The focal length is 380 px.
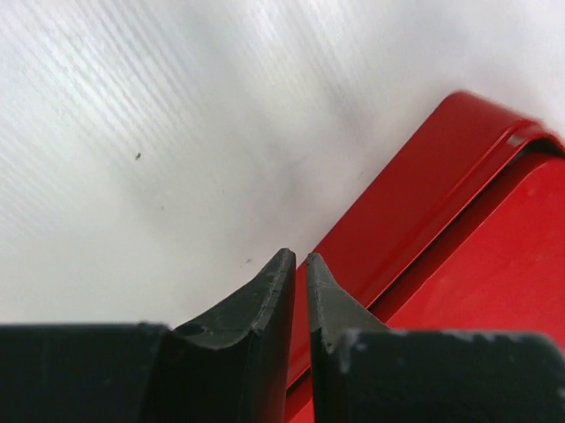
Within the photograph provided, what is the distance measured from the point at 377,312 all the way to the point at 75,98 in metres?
0.168

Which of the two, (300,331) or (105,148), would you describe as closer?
(105,148)

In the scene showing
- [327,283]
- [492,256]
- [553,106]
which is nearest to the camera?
[327,283]

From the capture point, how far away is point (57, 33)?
0.538ft

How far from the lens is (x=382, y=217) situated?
0.634 ft

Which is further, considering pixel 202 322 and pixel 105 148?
pixel 105 148

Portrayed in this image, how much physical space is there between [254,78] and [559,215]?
0.151m

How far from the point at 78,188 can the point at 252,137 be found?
9.0 cm

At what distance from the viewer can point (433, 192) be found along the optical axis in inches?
6.73

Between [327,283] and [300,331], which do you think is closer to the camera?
[327,283]

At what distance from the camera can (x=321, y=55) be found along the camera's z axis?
0.180 meters

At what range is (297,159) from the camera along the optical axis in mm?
205

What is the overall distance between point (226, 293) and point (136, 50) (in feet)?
0.477

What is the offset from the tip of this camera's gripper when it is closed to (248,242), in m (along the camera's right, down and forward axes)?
(-0.027, 0.000, 0.078)

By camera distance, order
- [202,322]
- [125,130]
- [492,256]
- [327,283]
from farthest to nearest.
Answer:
[125,130], [492,256], [327,283], [202,322]

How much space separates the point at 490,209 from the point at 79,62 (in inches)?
7.28

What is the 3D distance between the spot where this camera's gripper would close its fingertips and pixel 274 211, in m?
0.074

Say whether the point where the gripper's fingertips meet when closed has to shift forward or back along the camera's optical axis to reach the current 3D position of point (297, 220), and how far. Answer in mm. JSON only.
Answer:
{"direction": "forward", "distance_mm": 75}

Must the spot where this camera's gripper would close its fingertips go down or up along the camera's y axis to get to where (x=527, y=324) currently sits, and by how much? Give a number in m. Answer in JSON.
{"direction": "down", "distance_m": 0.042}

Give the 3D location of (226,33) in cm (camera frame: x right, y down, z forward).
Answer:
(-2.4, -7.9, 17.1)

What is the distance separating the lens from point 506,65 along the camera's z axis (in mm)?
194

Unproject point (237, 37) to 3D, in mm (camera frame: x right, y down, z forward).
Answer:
(-19, -78, 172)

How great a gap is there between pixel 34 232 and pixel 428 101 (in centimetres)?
21.7

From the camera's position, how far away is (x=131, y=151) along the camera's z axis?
192mm

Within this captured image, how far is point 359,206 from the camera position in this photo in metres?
0.216

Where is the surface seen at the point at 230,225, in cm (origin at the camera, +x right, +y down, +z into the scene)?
(-2.9, 0.8, 22.0)

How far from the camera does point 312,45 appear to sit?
178 millimetres
